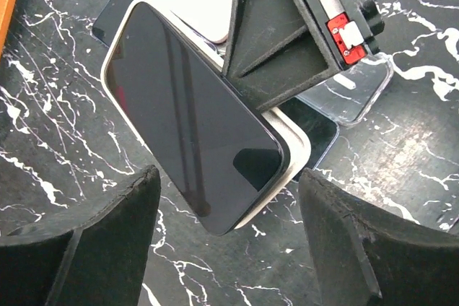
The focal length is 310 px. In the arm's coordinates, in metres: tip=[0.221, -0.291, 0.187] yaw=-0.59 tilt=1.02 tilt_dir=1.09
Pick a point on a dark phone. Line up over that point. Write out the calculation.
Dark phone: pixel (212, 141)
Going straight down, the gripper lands at: (234, 173)
Gap right in the image: about -0.013 m
Gap up in the image: about 0.016 m
Image right, in the arm's axes = (cos(yaw), sin(yaw)) = (cos(-0.59), sin(-0.59)) = (0.831, -0.556)
Image up, in the arm's axes = (-sin(yaw), cos(yaw)) = (0.556, 0.831)
Move = gap right * image right + gap up * image up = -0.013 * (0.831, -0.556) + 0.016 * (0.556, 0.831) = (-0.002, 0.021) m
Target = tip + move = (0.221, -0.291) + (-0.002, 0.021) = (0.219, -0.270) m
Distance to move = sqrt((-0.002)^2 + 0.021^2) = 0.021 m
Lined up already (within 0.02 m)? 0.021 >= 0.02, so no
